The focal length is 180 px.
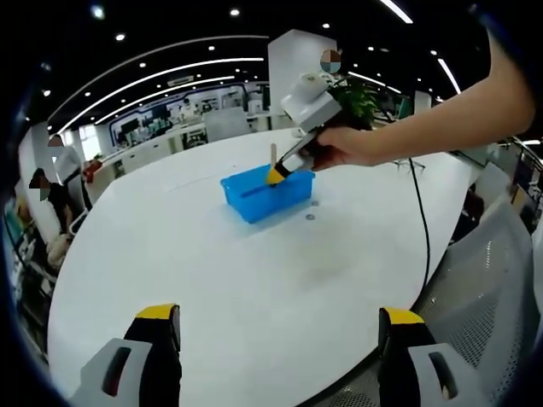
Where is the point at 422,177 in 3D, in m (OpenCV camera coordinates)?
(0.521, -0.105, 0.463)

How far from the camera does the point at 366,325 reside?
146mm

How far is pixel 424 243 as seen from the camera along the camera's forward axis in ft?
0.755

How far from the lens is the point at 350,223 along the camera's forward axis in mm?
299

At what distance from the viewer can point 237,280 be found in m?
0.220

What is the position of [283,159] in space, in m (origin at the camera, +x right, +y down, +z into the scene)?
(0.017, -0.069, 0.273)

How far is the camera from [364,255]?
0.234m

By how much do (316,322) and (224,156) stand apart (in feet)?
2.227

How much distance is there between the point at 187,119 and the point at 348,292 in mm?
5555

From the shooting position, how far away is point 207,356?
0.432 feet

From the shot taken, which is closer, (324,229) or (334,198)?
(324,229)

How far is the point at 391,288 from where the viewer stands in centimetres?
17.8

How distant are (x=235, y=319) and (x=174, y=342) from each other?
0.433ft

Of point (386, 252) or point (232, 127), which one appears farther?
point (232, 127)

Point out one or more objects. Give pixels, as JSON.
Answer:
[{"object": "container", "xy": [265, 192]}]

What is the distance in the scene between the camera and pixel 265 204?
320 millimetres

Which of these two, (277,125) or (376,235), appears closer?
(376,235)

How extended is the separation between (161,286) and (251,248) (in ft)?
0.508
